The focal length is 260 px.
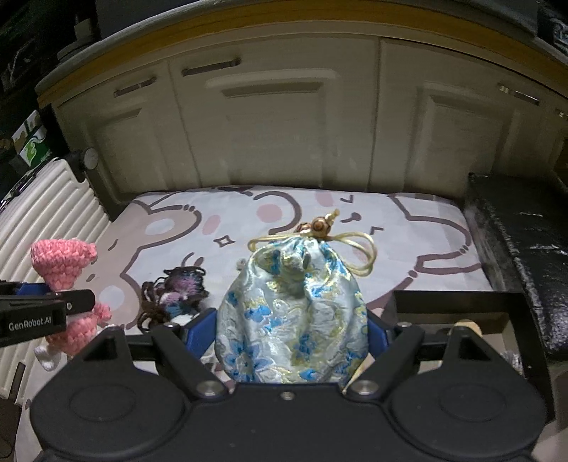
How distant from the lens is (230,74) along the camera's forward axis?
358 mm

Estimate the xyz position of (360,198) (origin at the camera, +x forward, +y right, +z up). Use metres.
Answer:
(0.462, 0.129, 0.088)

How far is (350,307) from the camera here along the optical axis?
0.376 feet

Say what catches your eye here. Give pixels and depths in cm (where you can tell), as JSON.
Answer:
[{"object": "black cushion", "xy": [522, 249]}, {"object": "black-framed box", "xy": [497, 320], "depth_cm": 26.9}, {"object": "blue floral drawstring pouch", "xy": [291, 313], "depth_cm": 12.3}]

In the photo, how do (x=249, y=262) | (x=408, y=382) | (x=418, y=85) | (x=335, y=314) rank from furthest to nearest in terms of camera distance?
(x=418, y=85)
(x=249, y=262)
(x=335, y=314)
(x=408, y=382)

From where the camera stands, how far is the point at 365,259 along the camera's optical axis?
1.239 ft

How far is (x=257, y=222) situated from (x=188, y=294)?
0.183 meters

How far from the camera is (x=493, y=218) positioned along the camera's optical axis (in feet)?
1.058

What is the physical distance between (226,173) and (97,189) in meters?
0.378

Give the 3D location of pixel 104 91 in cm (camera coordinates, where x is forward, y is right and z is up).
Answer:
(37.1, -37.8, 31.9)

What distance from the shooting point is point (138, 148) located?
1.570 ft

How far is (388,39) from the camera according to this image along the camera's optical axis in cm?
27.9

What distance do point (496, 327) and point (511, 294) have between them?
57 millimetres

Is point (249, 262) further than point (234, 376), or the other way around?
point (249, 262)

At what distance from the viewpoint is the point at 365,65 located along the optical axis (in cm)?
32.1

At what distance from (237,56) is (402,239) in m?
0.395

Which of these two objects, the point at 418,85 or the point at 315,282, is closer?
the point at 315,282

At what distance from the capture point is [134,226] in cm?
48.0
